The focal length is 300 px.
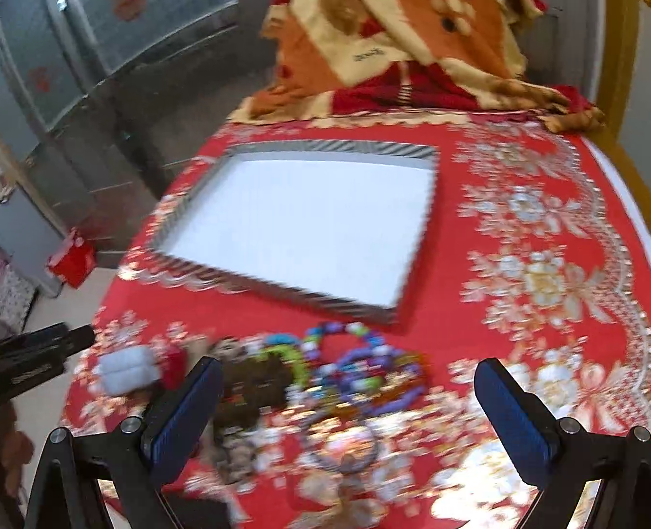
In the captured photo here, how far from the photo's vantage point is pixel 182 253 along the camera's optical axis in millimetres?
373

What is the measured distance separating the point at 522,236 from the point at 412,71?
1.347 feet

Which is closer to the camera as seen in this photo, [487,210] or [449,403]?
[449,403]

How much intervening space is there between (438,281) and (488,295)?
4.9 centimetres

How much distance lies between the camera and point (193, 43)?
2.210 feet

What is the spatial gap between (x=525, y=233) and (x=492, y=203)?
0.180 feet

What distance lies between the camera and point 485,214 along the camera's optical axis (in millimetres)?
297

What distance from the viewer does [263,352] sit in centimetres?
24.8

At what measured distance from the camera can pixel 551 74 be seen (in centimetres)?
50.2

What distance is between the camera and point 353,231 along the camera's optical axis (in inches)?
12.58

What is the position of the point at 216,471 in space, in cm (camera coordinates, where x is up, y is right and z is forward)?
(-16.3, -9.0, 18.7)

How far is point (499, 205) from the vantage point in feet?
0.986

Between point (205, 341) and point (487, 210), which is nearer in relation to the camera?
point (205, 341)

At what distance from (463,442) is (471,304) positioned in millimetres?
119

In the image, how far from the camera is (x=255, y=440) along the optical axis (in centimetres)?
21.3

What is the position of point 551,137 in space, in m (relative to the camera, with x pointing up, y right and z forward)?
(0.214, 0.366, 0.359)

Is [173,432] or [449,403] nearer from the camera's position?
[173,432]

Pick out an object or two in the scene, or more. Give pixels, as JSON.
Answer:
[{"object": "bracelets", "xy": [365, 368]}]
